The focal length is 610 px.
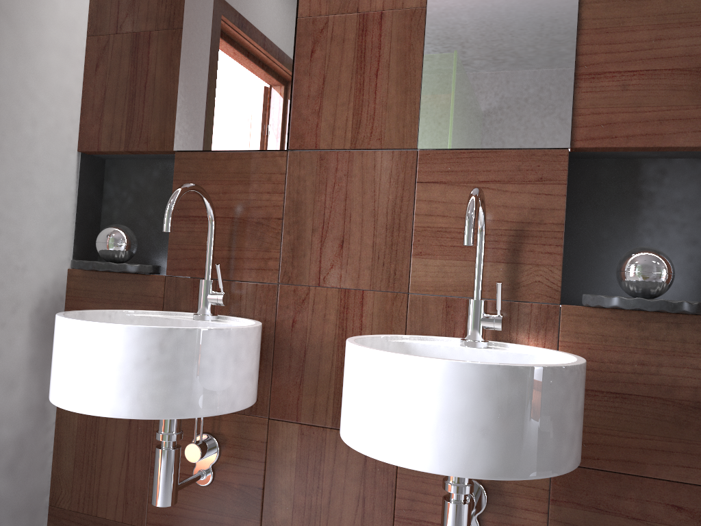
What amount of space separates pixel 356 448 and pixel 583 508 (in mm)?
534

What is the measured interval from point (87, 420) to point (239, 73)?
3.22 feet

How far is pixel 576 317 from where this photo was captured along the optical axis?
122 centimetres

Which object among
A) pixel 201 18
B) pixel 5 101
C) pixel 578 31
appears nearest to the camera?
pixel 578 31

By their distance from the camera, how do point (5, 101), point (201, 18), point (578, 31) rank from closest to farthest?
1. point (578, 31)
2. point (5, 101)
3. point (201, 18)

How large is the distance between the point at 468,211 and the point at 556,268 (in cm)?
28

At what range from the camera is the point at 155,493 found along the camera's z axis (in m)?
1.30

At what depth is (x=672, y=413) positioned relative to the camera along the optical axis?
1154 mm

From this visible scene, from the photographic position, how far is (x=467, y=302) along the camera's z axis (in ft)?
4.04

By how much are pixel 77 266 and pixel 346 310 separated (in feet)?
2.24

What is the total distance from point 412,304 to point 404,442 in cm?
46

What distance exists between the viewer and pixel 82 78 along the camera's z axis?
1653 millimetres

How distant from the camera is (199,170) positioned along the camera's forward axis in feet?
4.99

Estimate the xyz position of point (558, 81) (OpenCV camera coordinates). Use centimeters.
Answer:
(43, -37, 125)

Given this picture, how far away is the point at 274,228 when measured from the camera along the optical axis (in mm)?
1445

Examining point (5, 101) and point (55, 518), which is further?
point (55, 518)

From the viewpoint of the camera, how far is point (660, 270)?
1121 millimetres

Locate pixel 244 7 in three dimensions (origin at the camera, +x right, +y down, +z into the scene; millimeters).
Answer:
(-261, -630, 1496)

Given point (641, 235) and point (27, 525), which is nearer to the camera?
point (641, 235)

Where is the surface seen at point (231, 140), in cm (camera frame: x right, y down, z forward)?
(-29, -30, 149)

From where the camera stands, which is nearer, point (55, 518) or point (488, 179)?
point (488, 179)

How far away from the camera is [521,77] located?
1270 mm

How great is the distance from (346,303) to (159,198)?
0.67 m
